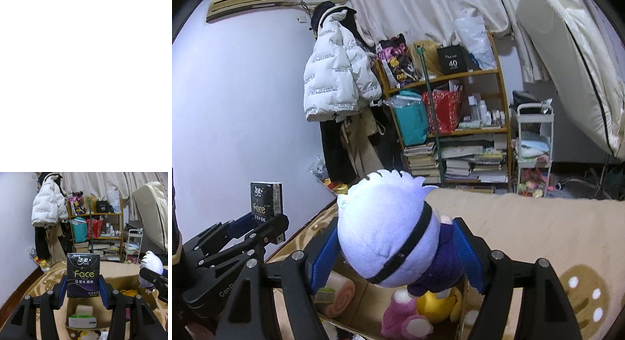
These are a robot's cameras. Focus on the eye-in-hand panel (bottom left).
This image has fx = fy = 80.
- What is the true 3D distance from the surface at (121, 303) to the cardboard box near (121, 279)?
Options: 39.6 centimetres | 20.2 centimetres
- 20.2 centimetres
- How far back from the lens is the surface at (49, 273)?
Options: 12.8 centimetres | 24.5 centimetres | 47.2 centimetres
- 47.2 centimetres
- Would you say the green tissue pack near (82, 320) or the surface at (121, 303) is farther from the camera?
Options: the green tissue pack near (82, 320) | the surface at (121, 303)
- the green tissue pack near (82, 320)
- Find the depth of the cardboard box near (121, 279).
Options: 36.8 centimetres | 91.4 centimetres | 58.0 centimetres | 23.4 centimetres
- 23.4 centimetres
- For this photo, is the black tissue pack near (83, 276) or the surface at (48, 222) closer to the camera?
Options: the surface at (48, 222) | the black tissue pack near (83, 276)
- the black tissue pack near (83, 276)
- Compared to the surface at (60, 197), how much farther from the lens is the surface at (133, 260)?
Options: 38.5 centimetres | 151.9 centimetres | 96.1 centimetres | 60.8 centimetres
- 38.5 centimetres
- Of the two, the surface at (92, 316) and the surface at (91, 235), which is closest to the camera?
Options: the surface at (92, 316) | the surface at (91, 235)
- the surface at (92, 316)
